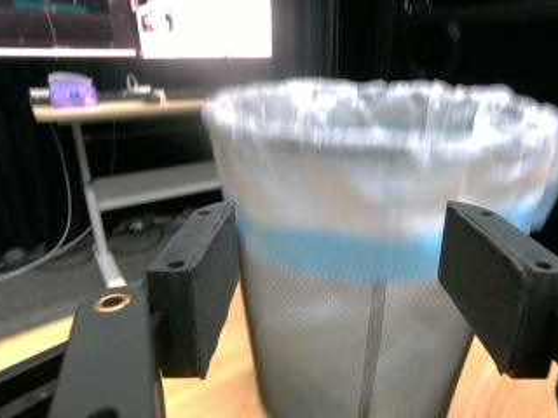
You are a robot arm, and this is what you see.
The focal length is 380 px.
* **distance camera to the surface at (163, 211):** 218.0 centimeters
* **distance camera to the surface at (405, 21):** 155.8 centimeters
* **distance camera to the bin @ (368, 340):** 24.2 centimeters
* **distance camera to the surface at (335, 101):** 34.7 centimeters
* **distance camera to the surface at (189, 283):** 7.0 centimeters
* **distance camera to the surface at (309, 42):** 213.3 centimeters
